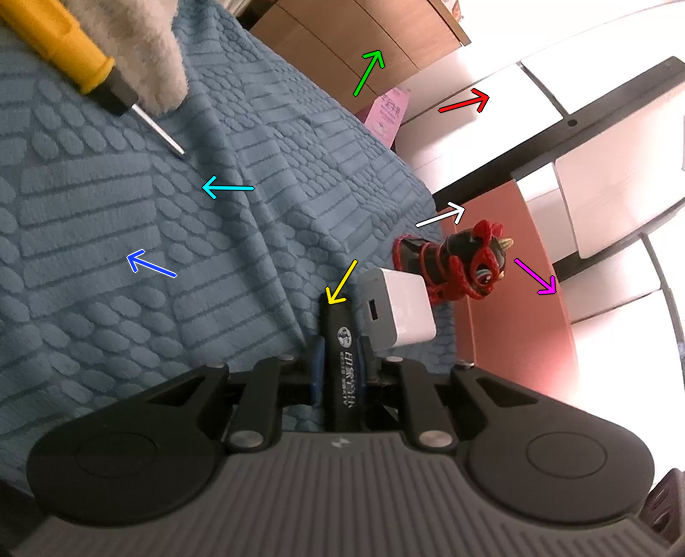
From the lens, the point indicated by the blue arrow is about 113 mm away.
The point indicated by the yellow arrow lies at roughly 182 mm from the camera.
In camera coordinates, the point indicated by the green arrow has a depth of 704 mm.
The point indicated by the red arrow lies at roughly 1023 mm from the camera.
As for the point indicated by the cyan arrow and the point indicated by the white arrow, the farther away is the point indicated by the white arrow.
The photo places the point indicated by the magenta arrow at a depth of 238 mm.
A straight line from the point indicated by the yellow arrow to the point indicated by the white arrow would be 260 mm long.
